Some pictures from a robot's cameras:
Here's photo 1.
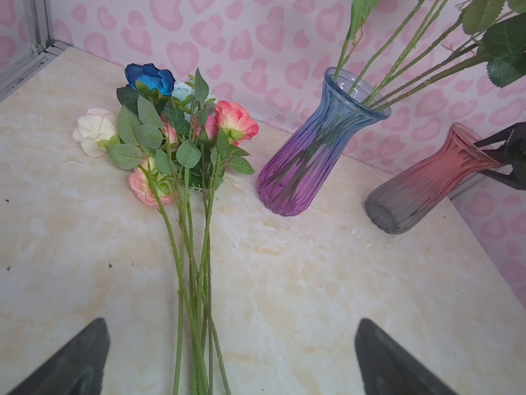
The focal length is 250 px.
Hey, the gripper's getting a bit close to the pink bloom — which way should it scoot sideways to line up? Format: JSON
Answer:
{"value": "right"}
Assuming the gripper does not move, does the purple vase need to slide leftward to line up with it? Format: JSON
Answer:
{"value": true}
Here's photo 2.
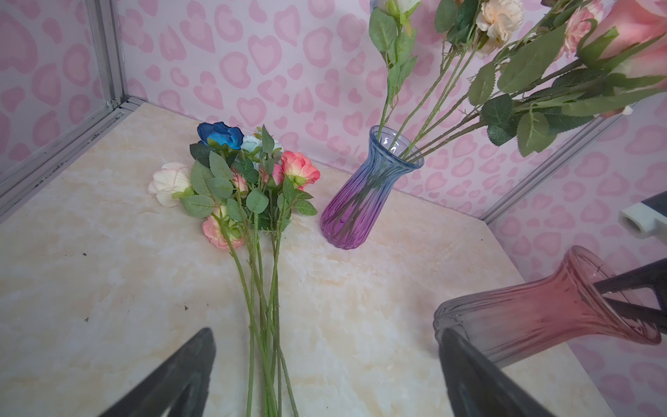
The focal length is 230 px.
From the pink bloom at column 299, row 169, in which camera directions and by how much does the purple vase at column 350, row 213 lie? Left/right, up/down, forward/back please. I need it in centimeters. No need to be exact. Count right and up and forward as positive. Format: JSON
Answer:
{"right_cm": 10, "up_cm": -8, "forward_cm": -4}
